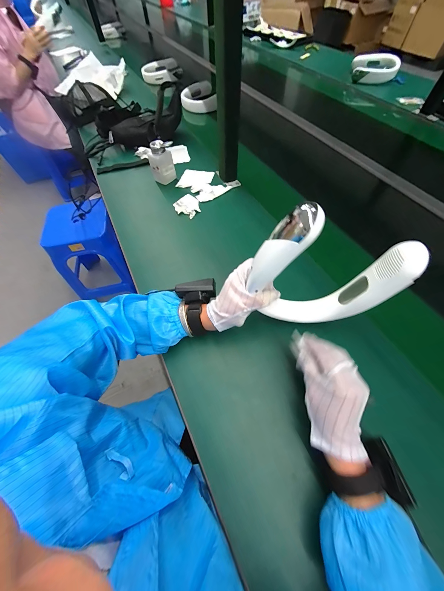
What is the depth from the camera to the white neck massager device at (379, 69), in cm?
108.5
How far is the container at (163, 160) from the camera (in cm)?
65.2
